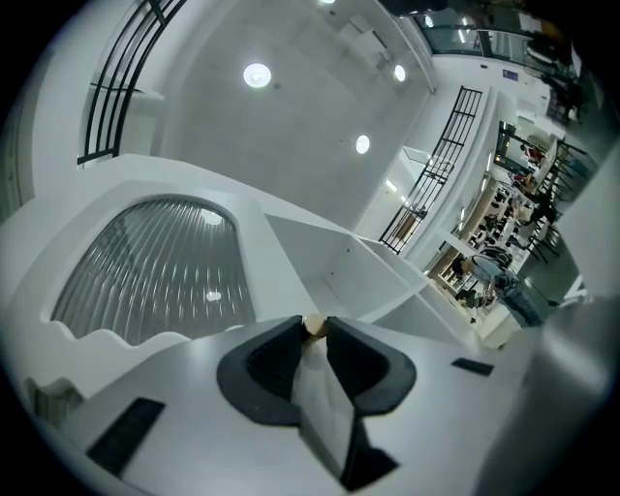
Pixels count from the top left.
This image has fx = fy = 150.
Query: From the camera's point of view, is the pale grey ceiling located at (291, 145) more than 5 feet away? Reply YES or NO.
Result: YES
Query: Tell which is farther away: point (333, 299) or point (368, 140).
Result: point (368, 140)
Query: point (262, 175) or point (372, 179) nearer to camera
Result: point (262, 175)
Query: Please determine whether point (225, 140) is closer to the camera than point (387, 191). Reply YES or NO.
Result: YES
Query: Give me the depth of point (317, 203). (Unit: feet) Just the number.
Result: 16.6
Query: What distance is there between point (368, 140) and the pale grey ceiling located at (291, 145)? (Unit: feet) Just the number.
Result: 8.0
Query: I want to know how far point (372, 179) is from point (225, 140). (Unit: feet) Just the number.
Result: 15.8
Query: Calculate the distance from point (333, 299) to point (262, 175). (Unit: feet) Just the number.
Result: 14.1
